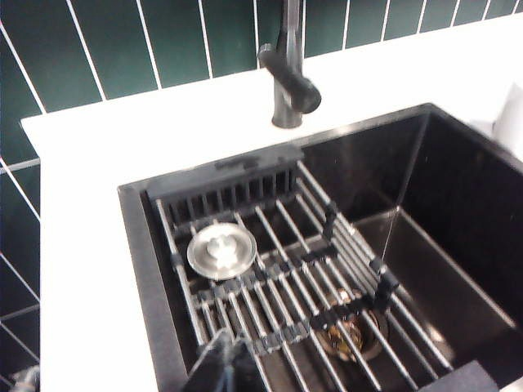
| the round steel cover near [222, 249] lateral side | left |
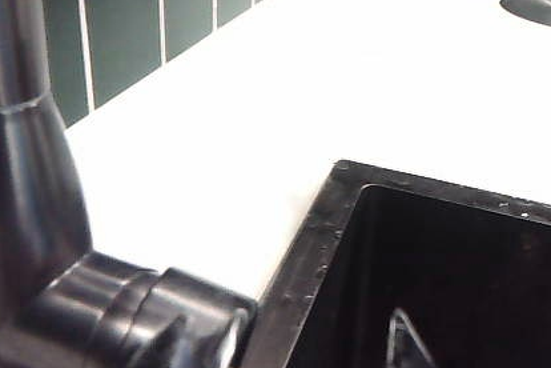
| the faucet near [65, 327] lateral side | left |
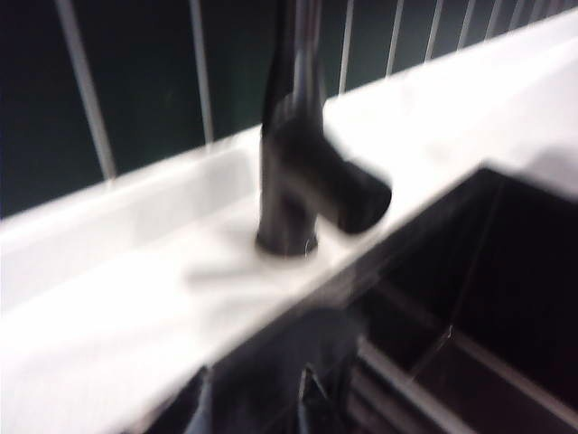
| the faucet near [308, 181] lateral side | right |
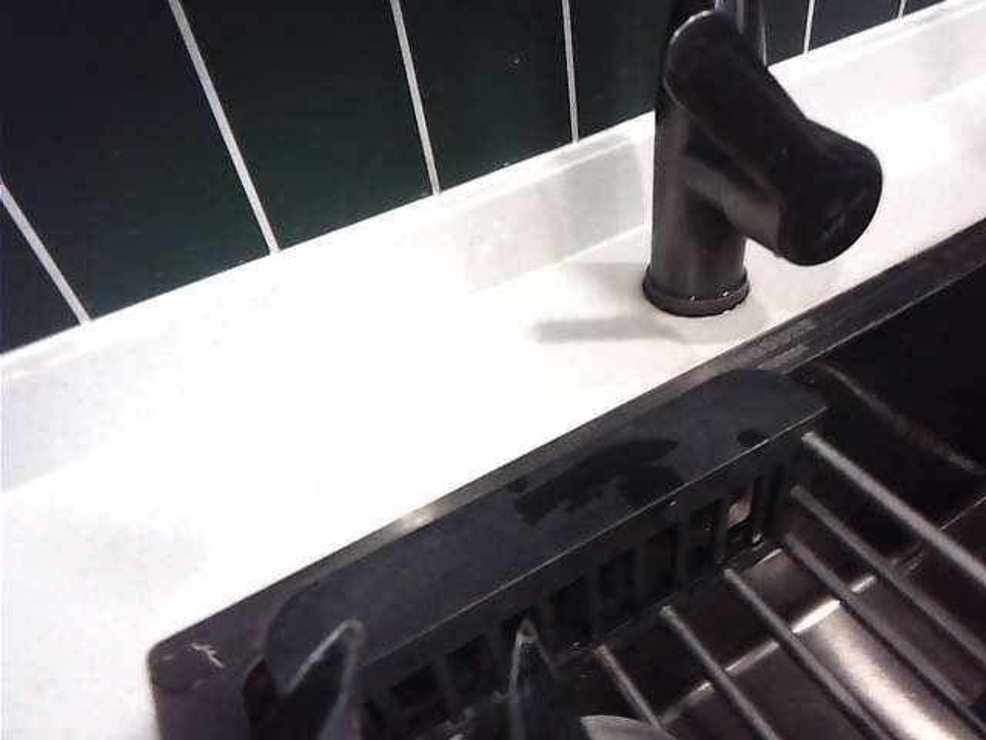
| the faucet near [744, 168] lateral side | right |
